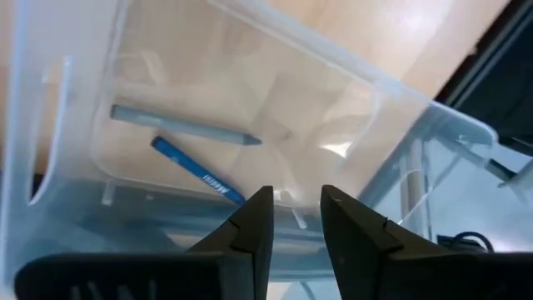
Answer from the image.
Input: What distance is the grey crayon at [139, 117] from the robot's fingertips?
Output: 0.104 meters.
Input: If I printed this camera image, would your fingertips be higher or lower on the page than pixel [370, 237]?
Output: Higher.
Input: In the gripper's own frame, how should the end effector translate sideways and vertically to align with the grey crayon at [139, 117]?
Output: Left by 0.085 meters / up by 0.022 meters.
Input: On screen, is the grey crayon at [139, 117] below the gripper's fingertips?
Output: No.
